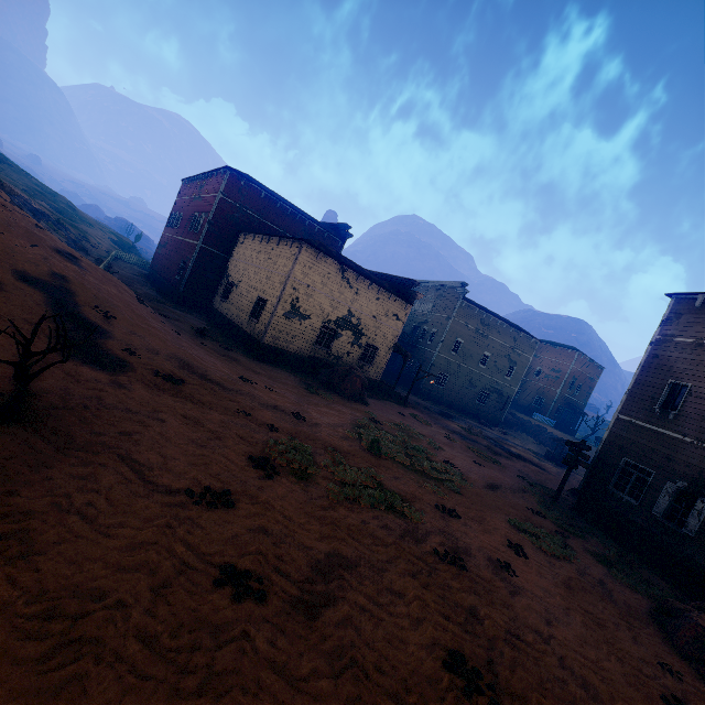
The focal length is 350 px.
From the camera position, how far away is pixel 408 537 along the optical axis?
306 inches

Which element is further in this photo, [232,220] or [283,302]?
[232,220]

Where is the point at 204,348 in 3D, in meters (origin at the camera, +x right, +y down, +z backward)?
(-7.03, -0.18, -16.72)

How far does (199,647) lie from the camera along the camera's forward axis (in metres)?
3.73

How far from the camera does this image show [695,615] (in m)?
8.33

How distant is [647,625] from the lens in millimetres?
8500

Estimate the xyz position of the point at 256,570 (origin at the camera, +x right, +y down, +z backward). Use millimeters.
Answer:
(-1387, 3132, -5074)

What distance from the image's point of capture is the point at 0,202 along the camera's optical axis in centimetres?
1417

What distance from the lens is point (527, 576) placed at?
8.27 meters

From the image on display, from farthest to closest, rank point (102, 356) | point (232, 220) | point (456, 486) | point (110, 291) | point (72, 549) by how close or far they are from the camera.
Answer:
point (232, 220), point (110, 291), point (456, 486), point (102, 356), point (72, 549)

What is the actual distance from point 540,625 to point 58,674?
7.42m

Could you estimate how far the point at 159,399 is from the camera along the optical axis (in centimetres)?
917

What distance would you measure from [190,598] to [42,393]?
18.4 feet

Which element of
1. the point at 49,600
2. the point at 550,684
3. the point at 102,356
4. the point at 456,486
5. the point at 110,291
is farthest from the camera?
the point at 110,291

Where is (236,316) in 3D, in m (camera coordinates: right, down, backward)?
(-7.70, -2.37, -23.34)

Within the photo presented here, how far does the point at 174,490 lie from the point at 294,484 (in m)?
2.69

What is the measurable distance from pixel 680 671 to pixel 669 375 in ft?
39.4

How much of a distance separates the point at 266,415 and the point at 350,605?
7038mm

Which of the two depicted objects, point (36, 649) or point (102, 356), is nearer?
point (36, 649)

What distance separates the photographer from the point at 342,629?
4723mm

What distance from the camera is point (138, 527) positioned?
4906mm

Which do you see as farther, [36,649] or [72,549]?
[72,549]

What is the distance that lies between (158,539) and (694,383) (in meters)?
18.9
